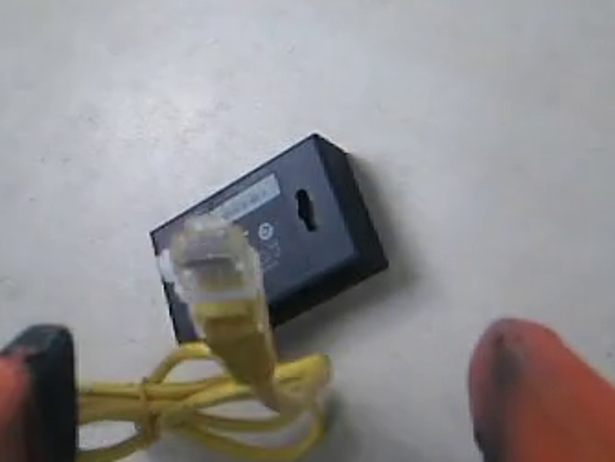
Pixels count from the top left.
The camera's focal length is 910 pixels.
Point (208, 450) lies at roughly 14.0 inches from the camera.
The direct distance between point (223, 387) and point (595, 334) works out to 5.1 inches.
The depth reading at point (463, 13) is 13.3 inches.
